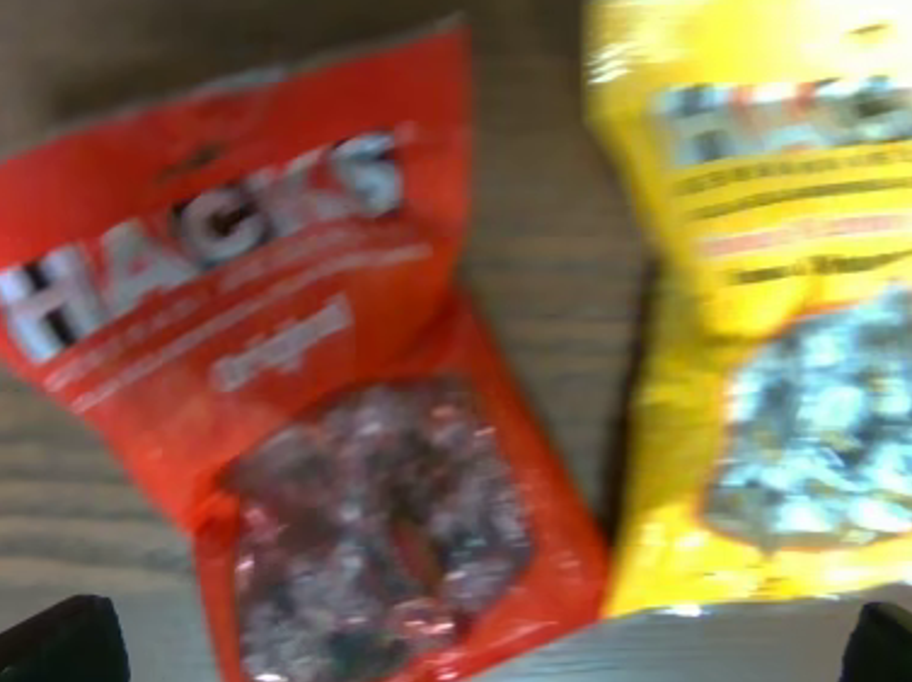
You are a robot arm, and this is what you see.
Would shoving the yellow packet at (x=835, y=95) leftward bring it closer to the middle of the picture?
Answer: yes
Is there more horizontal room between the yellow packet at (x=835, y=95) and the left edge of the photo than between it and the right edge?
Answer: yes
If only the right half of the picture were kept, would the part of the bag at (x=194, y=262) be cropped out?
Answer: yes
